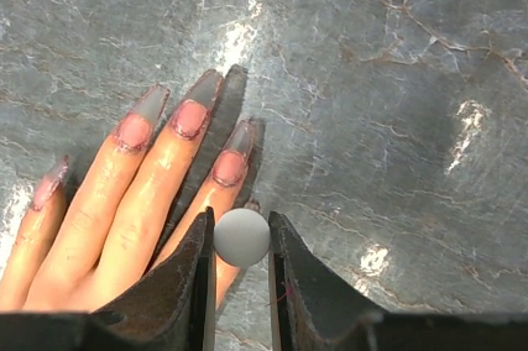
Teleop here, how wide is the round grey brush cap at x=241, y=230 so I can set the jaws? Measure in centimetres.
1.5
